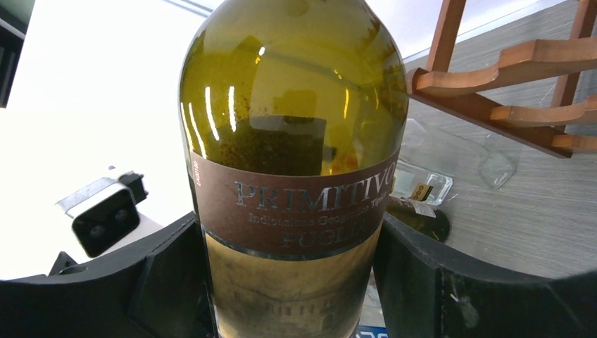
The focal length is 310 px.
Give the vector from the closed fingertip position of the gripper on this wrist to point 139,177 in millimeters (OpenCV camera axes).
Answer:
(-113, -15, 76)

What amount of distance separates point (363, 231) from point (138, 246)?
0.225 ft

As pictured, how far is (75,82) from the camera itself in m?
0.789

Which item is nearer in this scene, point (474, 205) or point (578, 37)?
point (578, 37)

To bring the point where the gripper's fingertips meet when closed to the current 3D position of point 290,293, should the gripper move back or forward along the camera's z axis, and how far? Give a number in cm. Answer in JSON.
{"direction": "back", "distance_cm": 5.8}

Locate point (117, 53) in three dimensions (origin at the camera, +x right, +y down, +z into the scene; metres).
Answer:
(-0.482, -0.322, 0.817)

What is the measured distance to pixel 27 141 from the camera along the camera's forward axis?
2.482 ft

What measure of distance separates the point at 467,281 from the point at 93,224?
218mm

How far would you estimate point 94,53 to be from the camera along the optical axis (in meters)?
0.801

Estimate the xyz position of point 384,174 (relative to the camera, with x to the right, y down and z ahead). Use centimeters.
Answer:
(2.5, 0.0, 8.6)

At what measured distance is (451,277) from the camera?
0.066 meters

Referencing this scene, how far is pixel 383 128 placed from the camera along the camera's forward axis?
0.079 m

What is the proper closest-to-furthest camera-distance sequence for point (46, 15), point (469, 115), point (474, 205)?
point (469, 115) < point (474, 205) < point (46, 15)

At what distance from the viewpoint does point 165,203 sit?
0.864 m

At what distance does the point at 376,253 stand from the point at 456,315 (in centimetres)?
5.9

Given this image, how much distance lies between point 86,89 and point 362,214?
0.939 metres

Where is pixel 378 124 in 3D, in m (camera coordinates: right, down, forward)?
(0.021, -0.012, 0.077)

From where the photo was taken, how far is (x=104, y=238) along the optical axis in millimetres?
210

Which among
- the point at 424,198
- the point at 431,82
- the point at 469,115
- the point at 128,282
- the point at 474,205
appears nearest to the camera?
the point at 128,282

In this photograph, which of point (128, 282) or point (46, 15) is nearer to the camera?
point (128, 282)

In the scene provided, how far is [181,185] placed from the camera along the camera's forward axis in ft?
2.878

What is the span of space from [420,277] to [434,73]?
27.2 cm

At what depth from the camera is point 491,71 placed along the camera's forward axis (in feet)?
0.835

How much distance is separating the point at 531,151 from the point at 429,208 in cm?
17.9

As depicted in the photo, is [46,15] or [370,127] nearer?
[370,127]

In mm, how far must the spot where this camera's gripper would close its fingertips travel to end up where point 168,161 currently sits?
799

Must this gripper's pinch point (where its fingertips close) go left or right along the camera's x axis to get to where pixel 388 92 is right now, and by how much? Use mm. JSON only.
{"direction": "right", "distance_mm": 27}
